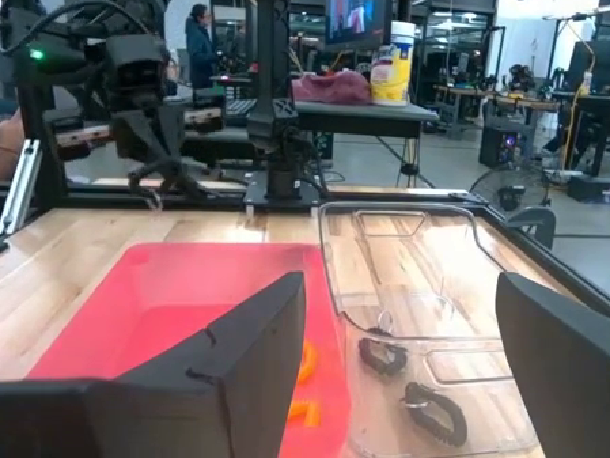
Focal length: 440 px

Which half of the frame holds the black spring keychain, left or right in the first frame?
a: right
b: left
a
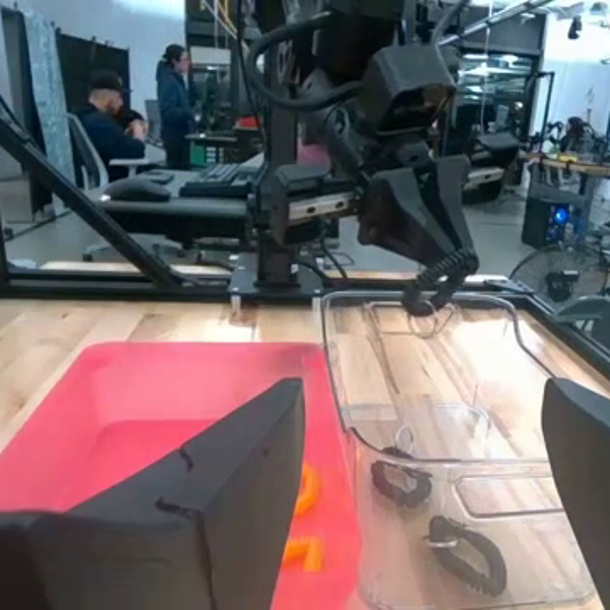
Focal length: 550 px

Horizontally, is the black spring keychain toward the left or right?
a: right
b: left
a
